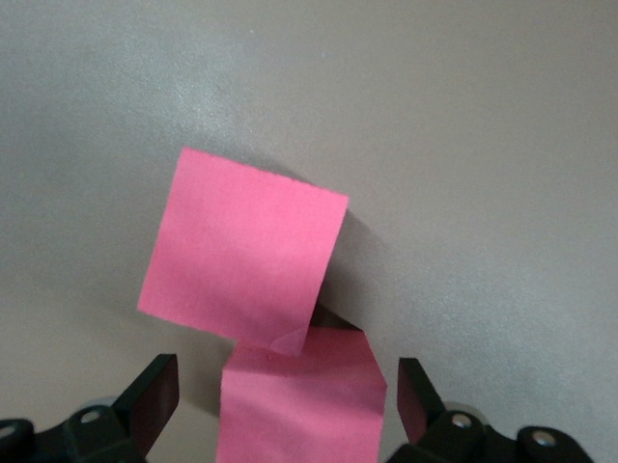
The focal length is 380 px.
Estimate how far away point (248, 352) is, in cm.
14.9
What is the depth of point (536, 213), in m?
0.190
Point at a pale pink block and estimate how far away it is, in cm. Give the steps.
Pixel: (247, 233)
Edge pixels: (159, 228), (322, 276)
Size in the image = √((322 - 159)² + (276 - 228)²) = 170 px
Actual size ≈ 5.8 cm
Distance = focal length · actual size / size in the image = 380 · 5.8 / 170 = 13.0 cm
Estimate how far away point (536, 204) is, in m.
0.189
